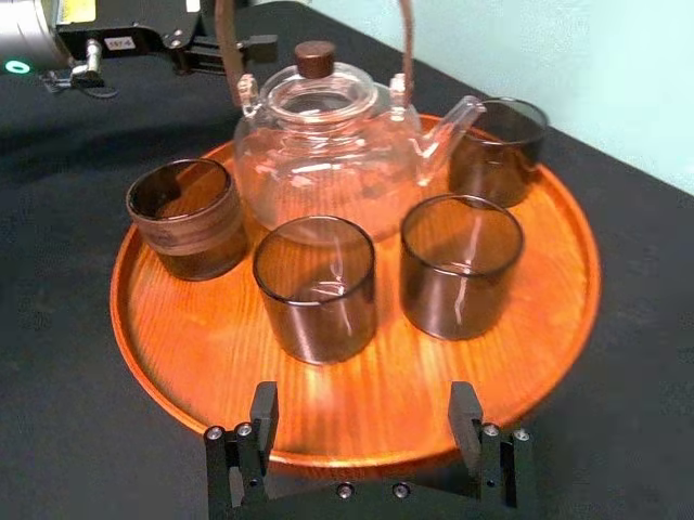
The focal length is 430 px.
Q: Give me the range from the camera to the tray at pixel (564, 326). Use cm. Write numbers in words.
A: Twenty-five centimetres
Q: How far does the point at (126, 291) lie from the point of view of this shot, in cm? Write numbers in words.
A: Twenty-nine centimetres
